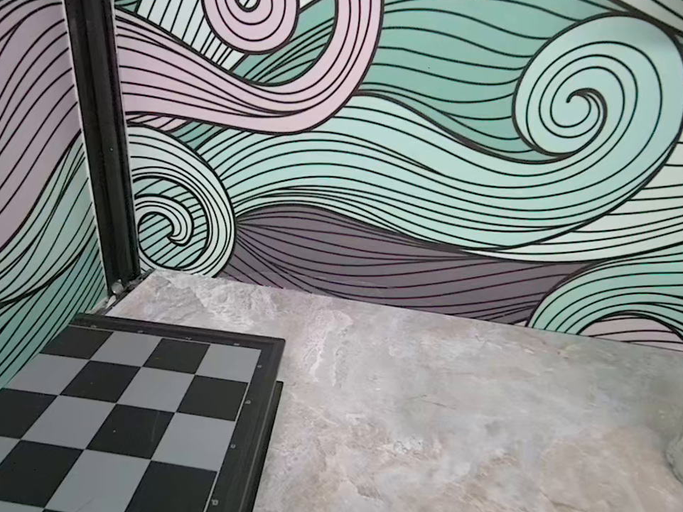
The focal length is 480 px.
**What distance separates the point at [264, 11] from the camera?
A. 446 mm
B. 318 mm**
A.

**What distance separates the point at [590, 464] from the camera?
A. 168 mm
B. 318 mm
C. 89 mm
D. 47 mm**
B.

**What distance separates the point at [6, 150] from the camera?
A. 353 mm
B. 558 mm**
A.

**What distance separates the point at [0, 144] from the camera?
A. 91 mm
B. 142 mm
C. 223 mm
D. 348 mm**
D.

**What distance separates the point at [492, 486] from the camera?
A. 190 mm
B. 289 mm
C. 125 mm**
B.

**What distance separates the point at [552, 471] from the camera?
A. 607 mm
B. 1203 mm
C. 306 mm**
C.

